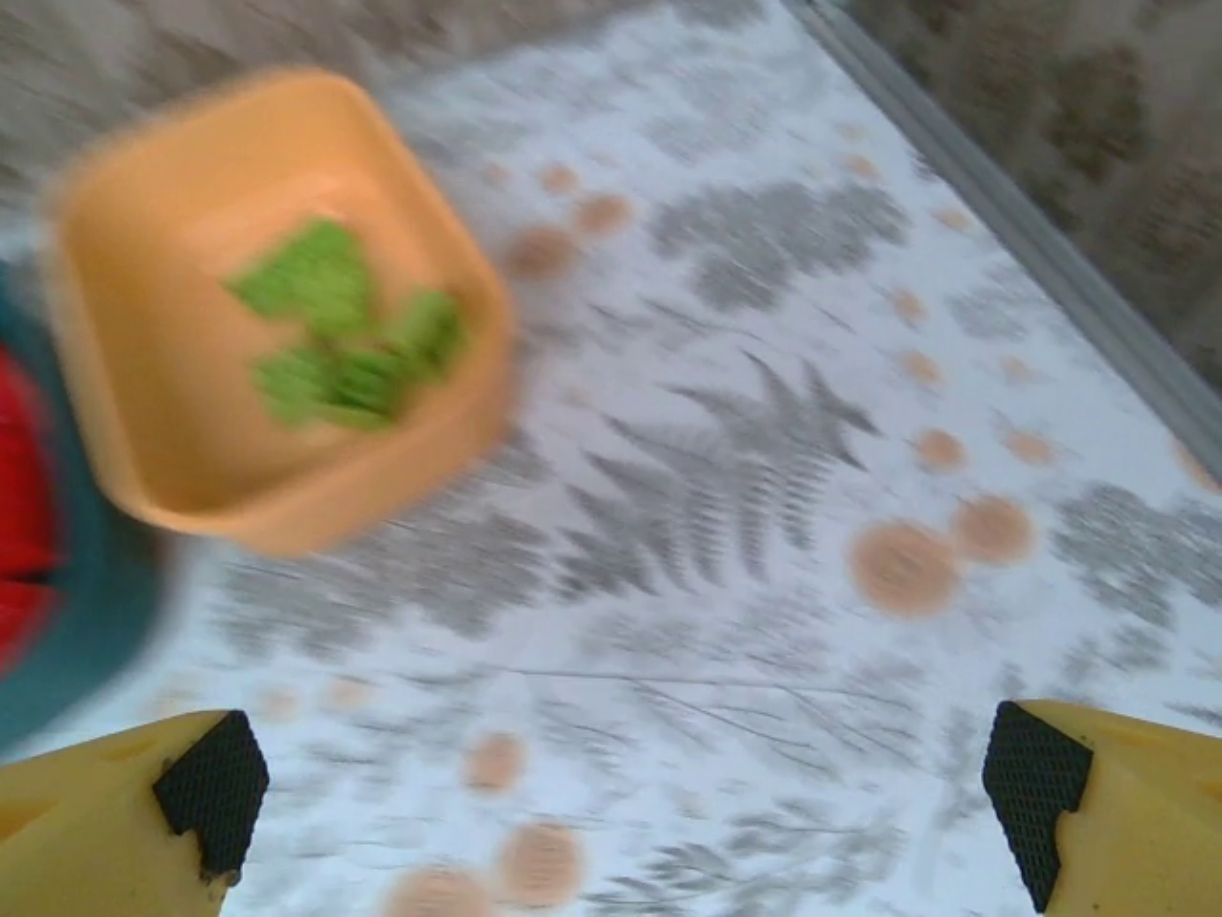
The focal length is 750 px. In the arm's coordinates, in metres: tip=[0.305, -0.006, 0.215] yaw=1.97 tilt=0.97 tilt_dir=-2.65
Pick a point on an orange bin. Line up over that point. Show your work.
Orange bin: at (184, 199)
Going straight down, the gripper lands at: (695, 833)
Gap right in the image ≈ -0.252 m
Gap up in the image ≈ 0.306 m
Image right, in the arm's axes = (cos(yaw), sin(yaw)) = (cos(1.97), sin(1.97)) = (-0.389, 0.921)
Image up, in the arm's axes = (-sin(yaw), cos(yaw)) = (-0.921, -0.389)
Move = gap right * image right + gap up * image up = -0.252 * (-0.389, 0.921) + 0.306 * (-0.921, -0.389) = (-0.184, -0.351) m
Target = tip + move = (0.305, -0.006) + (-0.184, -0.351) = (0.121, -0.357) m
Distance to move = sqrt((-0.184)^2 + (-0.351)^2) = 0.396 m
Lined up to begin with (within 0.02 m)? 0.396 >= 0.02, so no
